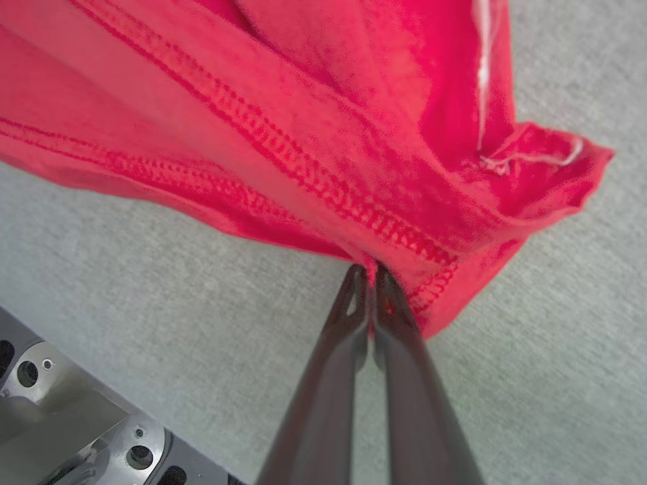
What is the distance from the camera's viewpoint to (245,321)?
0.368ft

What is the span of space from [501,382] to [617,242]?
52 millimetres

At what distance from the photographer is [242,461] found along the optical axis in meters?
0.117

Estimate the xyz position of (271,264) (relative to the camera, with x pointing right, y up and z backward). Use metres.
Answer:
(-0.017, -0.007, -0.108)

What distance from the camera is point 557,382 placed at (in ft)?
0.293

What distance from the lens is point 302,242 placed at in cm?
10.1

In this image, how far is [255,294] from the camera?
0.111m

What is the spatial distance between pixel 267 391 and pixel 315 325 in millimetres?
29

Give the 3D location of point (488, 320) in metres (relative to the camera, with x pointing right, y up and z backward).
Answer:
(0.049, -0.023, -0.093)

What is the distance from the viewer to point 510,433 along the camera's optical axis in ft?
0.305

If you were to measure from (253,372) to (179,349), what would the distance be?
27mm

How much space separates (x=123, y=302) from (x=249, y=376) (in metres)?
0.050

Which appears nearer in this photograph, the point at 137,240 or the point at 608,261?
the point at 608,261

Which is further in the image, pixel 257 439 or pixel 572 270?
pixel 257 439

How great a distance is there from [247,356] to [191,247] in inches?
1.60

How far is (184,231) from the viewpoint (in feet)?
0.367

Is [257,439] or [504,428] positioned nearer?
[504,428]

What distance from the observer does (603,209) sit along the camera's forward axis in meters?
0.083

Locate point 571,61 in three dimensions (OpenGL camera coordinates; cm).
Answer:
(6.6, 4.9, -8.0)

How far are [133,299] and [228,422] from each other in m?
0.054

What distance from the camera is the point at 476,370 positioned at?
9.5 cm
